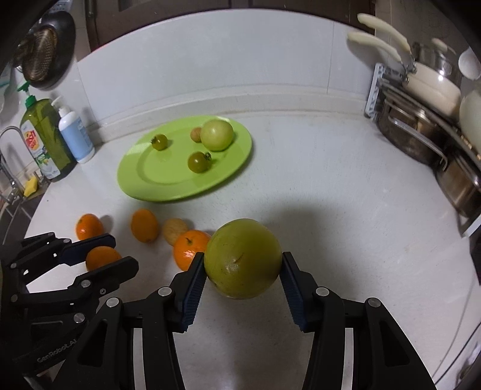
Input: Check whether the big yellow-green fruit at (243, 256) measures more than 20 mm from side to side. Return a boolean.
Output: True
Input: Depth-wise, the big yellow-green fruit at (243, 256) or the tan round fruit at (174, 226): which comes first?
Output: The big yellow-green fruit
